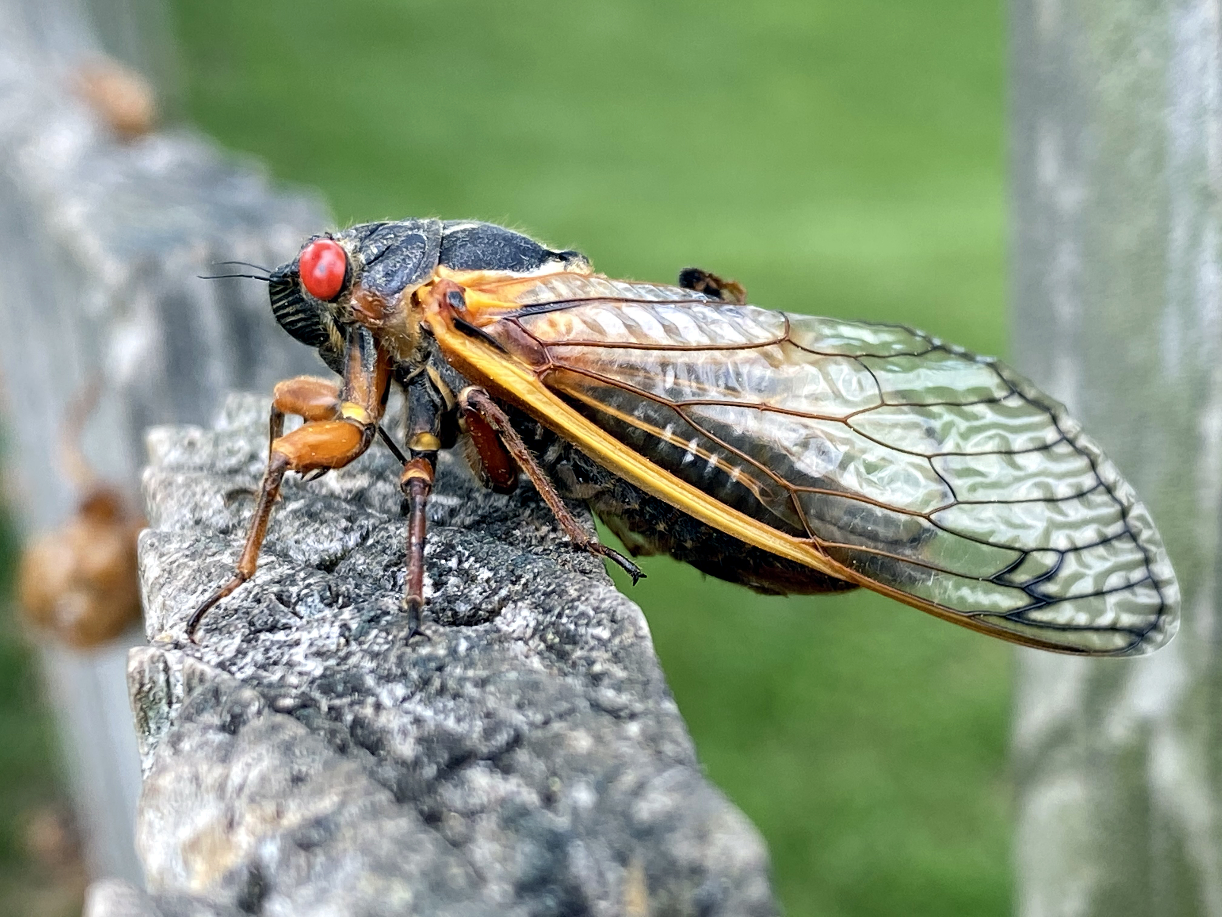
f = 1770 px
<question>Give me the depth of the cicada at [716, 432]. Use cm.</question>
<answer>7.4 cm.</answer>
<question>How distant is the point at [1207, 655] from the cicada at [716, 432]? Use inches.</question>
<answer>0.9 in.</answer>
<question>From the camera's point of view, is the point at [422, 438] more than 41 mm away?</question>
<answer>Yep.</answer>
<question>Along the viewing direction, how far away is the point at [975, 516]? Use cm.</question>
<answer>7.3 cm.</answer>
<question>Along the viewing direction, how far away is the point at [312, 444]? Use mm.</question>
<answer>69 mm.</answer>
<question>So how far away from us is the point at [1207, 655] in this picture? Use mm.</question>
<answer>77 mm.</answer>
